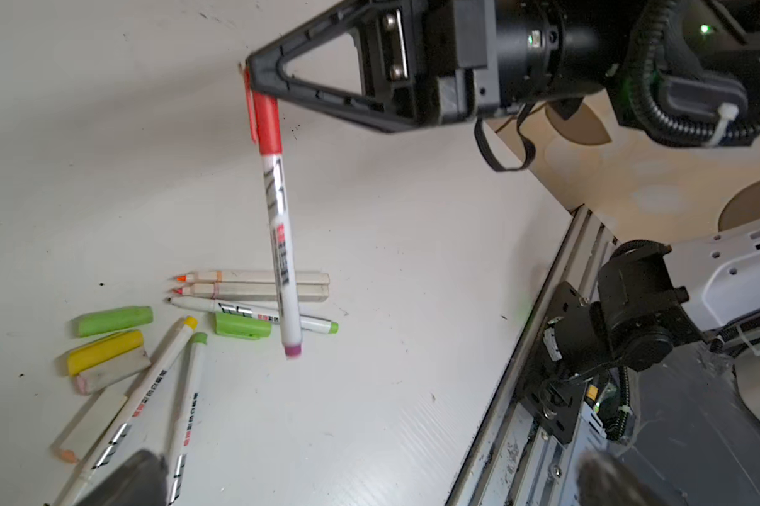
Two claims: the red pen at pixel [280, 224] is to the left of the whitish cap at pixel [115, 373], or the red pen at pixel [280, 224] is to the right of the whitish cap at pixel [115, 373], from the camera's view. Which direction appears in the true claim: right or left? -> right
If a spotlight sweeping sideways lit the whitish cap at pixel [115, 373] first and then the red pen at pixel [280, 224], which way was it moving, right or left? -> right
